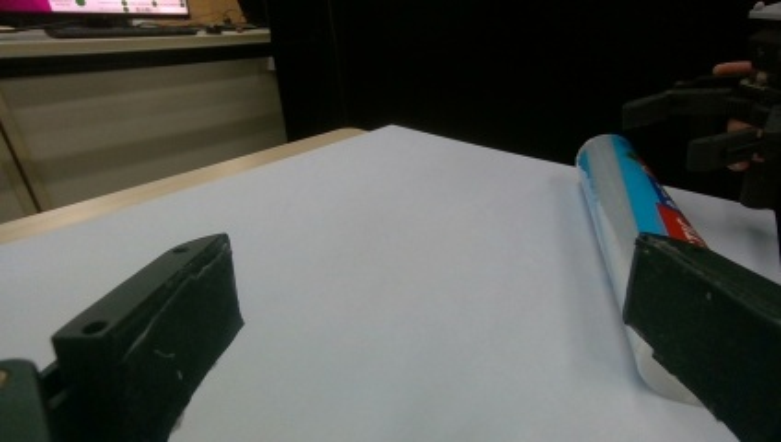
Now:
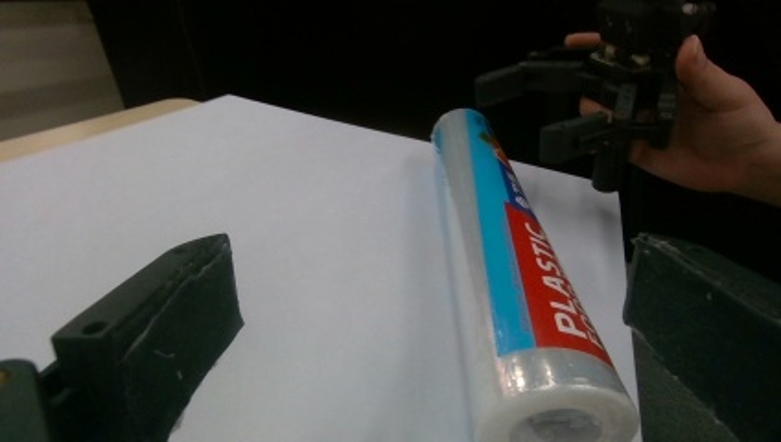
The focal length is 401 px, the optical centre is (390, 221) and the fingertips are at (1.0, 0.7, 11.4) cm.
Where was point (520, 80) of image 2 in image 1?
[666, 105]
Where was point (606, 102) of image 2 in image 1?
[756, 122]
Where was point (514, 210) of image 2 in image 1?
[666, 210]
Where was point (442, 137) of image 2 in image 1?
[589, 156]
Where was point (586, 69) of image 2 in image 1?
[735, 93]
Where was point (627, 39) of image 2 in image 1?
[778, 66]
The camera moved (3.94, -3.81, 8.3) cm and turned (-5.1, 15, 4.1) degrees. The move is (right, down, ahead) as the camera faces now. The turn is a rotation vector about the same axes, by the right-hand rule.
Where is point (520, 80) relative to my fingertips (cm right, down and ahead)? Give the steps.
Same point in image 1: (666, 105)
Lens distortion: small, but there's too little parallax to triangulate reliably
Depth: about 32.1 cm
Right of the camera = (x - centre x) * depth / focal length = (520 - 390) * 32.1 / 401 = 10.4 cm
Down from the camera = (y - centre y) * depth / focal length = (80 - 221) * 32.1 / 401 = -11.3 cm
From the fingertips = (right, down, depth) - fingertips = (10.4, -11.3, 32.1) - (1.0, 0.7, 11.4) = (9.4, -12.0, 20.7) cm
Is that point where the fingertips would close? no
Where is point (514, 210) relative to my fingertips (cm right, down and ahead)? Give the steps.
Same point in image 1: (666, 210)
Lens distortion: small
With the camera's turn undone = (666, 210) rotated by (5.1, -15, -4.1) degrees = (531, 164)
Shift in y = 164 - 210 = -46 px
Pixels from centre = 164 - 221 = -57 px
Depth = (focal length * move down - pixels from centre * move ahead) / shift = (401 * (-3.81) - (-57) * 8.3) / (-46) = (-1527.81 - (-473.1)) / (-46) = -1054.71 / (-46) = 22.9 cm
Right of the camera = (x - centre x) * depth / focal length = (514 - 390) * 22.9 / 401 = 7.1 cm
Down from the camera = (y - centre y) * depth / focal length = (210 - 221) * 22.9 / 401 = -0.6 cm
From the fingertips = (right, down, depth) - fingertips = (7.1, -0.6, 22.9) - (1.0, 0.7, 11.4) = (6.1, -1.3, 11.5) cm
Is that point where the fingertips would close? no
